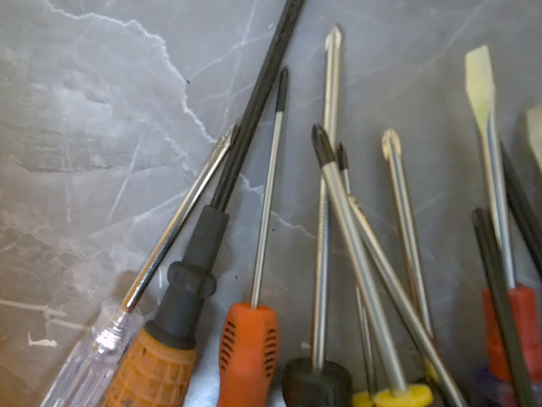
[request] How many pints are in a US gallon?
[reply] 8 pints
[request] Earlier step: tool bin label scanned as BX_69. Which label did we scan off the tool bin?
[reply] The tool bin label was BX_69.
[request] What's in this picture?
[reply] A bunch of assorted screwdrivers lying on a grey marbled surface.
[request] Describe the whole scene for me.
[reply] Around ten screwdrivers are spread over a grey, marble-patterned surface, with handles toward the bottom of the frame and tips pointing up. Handles come in clear plastic, orange, black, yellow and red, and some of the shafts cross each other. The image is a bit soft, and several tools are cut off by the frame edges.
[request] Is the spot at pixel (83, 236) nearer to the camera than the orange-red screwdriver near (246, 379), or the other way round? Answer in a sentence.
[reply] The orange-red screwdriver near (246, 379) sits closer.
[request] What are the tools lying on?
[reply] They're lying on a grey surface with a white-veined marble pattern.
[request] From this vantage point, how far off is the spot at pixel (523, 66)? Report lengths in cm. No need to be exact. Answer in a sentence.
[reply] The camera is 12 cm from the spot at pixel (523, 66).
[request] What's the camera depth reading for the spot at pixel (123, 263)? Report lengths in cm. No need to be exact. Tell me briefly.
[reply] Around 12 cm.
